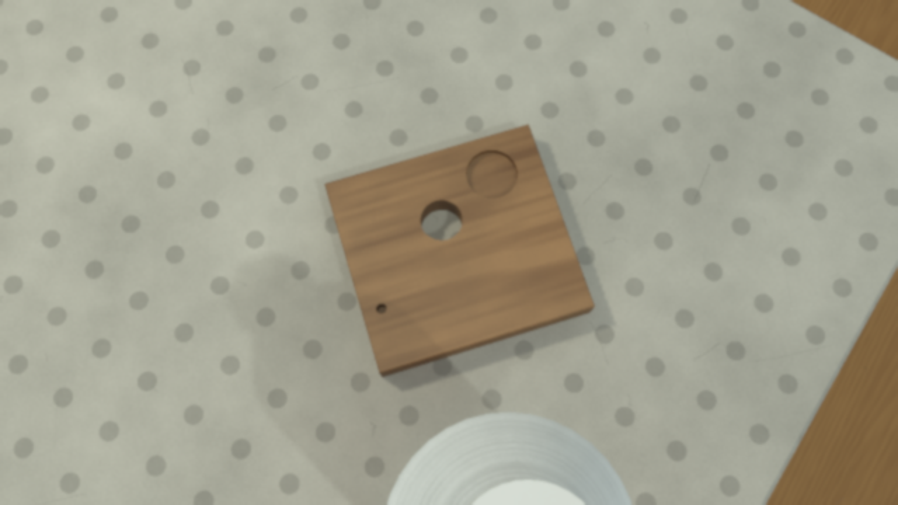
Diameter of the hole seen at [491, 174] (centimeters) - 2 cm
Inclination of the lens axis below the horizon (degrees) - 75°
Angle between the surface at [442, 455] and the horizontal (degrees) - 62°
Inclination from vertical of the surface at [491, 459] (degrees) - 28°
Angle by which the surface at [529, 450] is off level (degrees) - 62°
